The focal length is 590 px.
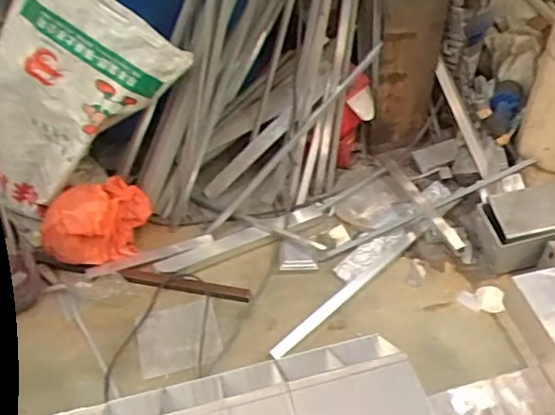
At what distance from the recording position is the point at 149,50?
4.397ft

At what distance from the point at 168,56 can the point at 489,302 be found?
967 mm

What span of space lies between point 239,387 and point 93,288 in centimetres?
104.7

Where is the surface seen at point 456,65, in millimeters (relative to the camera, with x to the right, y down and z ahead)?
(490, -389, 1617)

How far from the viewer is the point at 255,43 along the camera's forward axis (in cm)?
169.9

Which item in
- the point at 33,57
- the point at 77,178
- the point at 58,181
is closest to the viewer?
the point at 33,57

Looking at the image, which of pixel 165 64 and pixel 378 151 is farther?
pixel 378 151

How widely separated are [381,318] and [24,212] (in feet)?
3.31

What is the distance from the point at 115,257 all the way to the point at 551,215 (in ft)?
3.60

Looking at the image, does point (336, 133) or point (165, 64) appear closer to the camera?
point (165, 64)

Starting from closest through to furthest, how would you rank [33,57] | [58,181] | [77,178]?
[33,57] → [58,181] → [77,178]

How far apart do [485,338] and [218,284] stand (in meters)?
0.65

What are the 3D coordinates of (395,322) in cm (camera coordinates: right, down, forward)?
(28.4, 27.7, 142.3)

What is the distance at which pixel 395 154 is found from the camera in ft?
5.68

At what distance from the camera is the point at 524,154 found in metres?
1.56

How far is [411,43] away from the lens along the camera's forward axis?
5.037 feet

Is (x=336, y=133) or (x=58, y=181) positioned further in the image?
(x=336, y=133)

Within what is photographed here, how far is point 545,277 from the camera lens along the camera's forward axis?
0.54m

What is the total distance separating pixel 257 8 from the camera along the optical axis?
5.220 ft

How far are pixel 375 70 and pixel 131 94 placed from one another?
0.64m

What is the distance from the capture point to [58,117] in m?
1.42

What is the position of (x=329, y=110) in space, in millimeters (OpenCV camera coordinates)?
(141, -261, 1588)

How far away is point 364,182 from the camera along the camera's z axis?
1693 mm
